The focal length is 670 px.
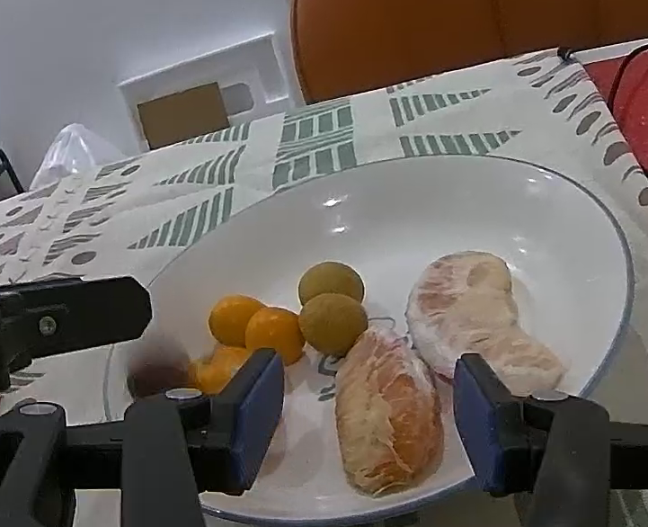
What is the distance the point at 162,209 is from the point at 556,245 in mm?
294

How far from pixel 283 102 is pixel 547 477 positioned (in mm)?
1769

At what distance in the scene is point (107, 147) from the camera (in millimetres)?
1801

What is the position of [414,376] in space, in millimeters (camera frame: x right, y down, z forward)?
(31, 39, 229)

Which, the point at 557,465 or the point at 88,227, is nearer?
the point at 557,465

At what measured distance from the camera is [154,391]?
0.26 metres

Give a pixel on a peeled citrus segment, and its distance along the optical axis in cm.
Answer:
(389, 421), 21.8 cm

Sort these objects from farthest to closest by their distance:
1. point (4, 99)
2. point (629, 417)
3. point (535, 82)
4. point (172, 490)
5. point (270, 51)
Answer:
point (4, 99)
point (270, 51)
point (535, 82)
point (629, 417)
point (172, 490)

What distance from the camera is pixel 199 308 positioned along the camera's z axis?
309 millimetres

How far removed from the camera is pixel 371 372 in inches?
9.42

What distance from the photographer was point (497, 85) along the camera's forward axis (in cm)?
47.1

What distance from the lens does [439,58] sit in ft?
2.43

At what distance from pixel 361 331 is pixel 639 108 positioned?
0.865 feet

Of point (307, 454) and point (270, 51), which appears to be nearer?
point (307, 454)

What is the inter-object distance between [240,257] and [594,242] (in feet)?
0.55

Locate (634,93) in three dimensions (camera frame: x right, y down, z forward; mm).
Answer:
(213, -114, 414)

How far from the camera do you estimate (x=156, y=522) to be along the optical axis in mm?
66

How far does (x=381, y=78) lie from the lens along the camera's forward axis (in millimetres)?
716
